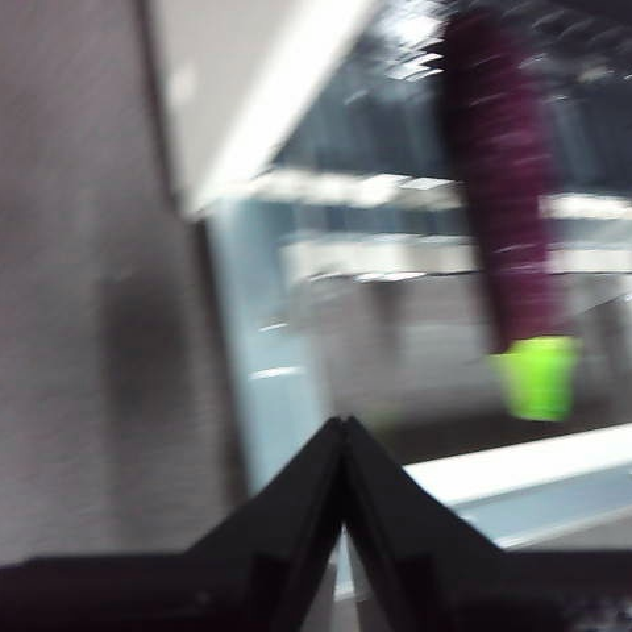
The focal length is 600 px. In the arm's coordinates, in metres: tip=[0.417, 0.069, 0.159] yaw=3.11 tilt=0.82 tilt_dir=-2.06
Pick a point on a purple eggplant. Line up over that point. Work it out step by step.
Purple eggplant: pixel (497, 137)
Where the gripper would land: (191, 500)
Offset right in the image ≈ 0.091 m
Offset up in the image ≈ 0.140 m
Image right, in the arm's axes = (cos(yaw), sin(yaw)) = (cos(3.11), sin(3.11)) = (-1.000, 0.032)
Image up, in the arm's axes = (-sin(yaw), cos(yaw)) = (-0.032, -1.000)
Move = offset right × image right + offset up × image up = 0.091 × (-1.000, 0.032) + 0.140 × (-0.032, -1.000) = (-0.095, -0.137) m
Target = tip + move = (0.417, 0.069) + (-0.095, -0.137) = (0.322, -0.068) m
Length of the move = √((-0.095)² + (-0.137)²) = 0.167 m
Lined up to begin with (within 0.02 m)? 0.167 ≥ 0.02, so no
